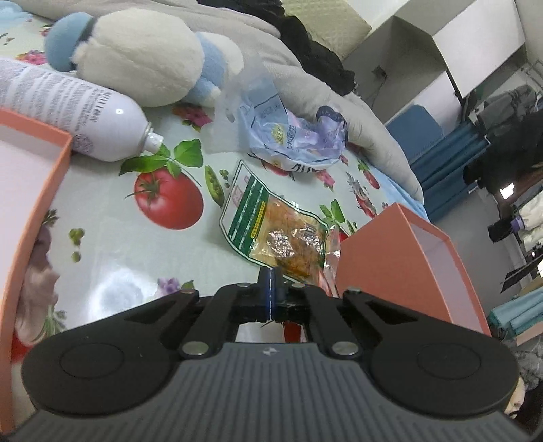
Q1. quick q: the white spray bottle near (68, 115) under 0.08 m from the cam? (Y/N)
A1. N

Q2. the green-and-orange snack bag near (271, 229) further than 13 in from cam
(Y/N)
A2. N

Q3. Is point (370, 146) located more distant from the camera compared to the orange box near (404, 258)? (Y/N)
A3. Y

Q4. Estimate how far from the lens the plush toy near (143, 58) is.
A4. 166 mm

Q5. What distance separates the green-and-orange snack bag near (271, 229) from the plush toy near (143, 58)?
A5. 206 mm

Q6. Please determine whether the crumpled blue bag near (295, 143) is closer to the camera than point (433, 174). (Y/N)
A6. Y

